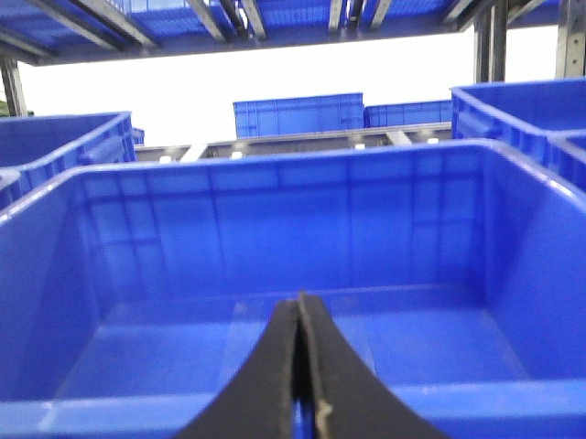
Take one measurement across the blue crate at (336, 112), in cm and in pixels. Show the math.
Actual span ~ 42.7 cm
Edge pixels: (235, 120), (362, 110)
Apparent span = sqrt((362 - 235)**2 + (120 - 110)**2) = 127 px
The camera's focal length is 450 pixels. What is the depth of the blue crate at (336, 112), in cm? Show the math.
Depth = focal length * actual span / apparent span = 450 * 42.7 / 127 = 151.3 cm
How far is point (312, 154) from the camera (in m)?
0.449
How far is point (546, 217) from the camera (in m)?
0.341
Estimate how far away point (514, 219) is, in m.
0.391
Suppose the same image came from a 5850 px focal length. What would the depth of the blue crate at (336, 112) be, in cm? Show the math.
Depth = focal length * actual span / apparent span = 5850 * 42.7 / 127 = 1966.9 cm
